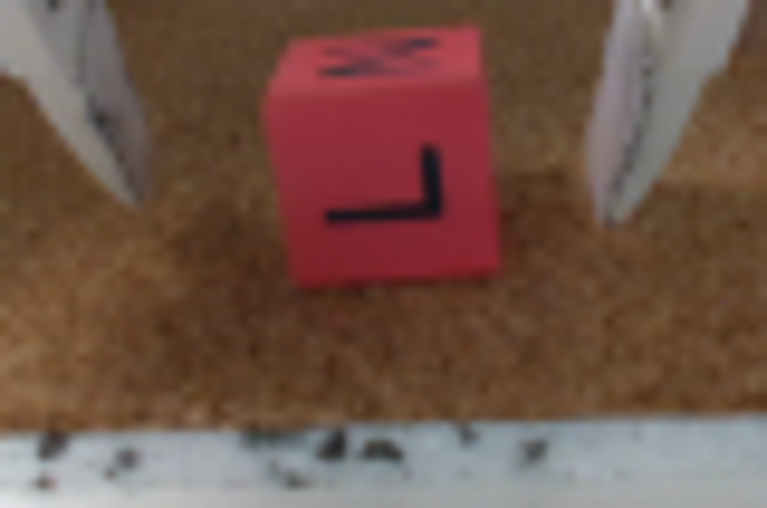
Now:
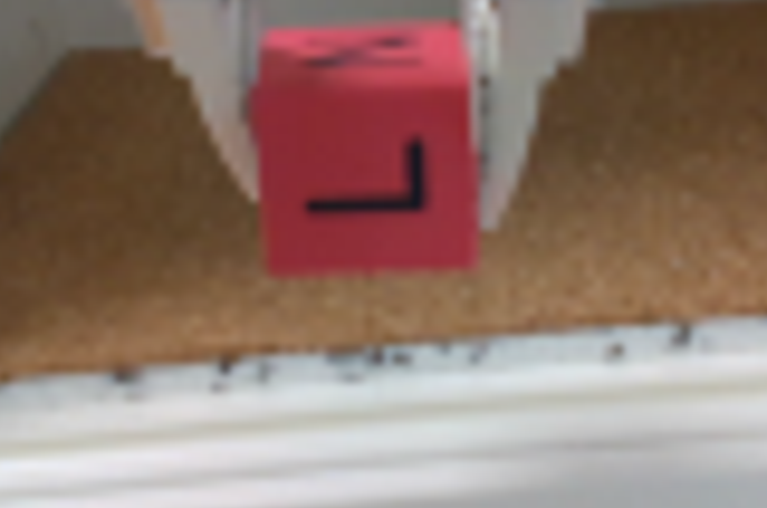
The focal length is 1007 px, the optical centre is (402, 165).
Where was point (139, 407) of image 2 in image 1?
out of view
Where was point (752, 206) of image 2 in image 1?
out of view
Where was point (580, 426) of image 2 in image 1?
out of view
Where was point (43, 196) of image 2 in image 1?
out of view
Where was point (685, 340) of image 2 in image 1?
out of view
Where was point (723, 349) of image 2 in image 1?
out of view
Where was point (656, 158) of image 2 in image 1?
out of view
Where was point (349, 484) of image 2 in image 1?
out of view
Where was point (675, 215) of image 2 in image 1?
out of view
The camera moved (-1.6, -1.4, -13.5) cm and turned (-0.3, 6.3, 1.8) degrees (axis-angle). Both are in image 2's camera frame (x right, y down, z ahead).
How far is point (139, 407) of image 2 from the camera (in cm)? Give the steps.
Match in image 1: out of view, so can't triangulate
Depth ~ 27.9 cm
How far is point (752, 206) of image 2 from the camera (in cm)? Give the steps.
Match in image 1: out of view, so can't triangulate
Depth ~ 32.6 cm
